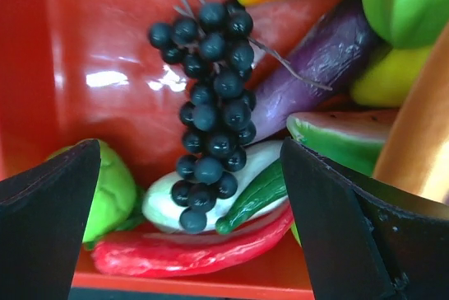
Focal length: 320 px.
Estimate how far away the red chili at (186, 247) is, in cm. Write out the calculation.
Real size ≈ 13.1 cm
Edges: (95, 263), (287, 230)
Apparent size = √((287 − 95)² + (263 − 230)²) = 195 px
Distance = focal length × real size / apparent size = 320 × 13.1 / 195 = 21.5 cm
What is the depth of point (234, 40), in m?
0.200
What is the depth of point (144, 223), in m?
0.247
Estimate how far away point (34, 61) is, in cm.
21.9
